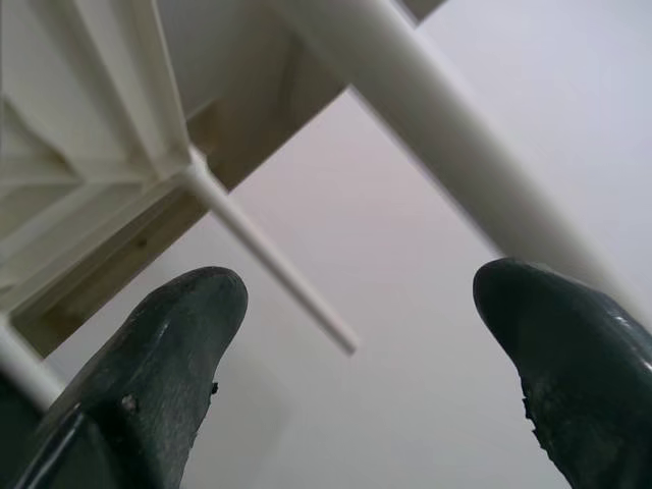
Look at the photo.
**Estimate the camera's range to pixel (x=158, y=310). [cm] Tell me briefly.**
Depth: 7.0 cm.

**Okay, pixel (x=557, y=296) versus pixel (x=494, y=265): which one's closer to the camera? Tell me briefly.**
Pixel (x=557, y=296), I think.

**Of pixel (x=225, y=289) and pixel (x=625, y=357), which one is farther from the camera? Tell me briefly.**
That would be pixel (x=225, y=289).

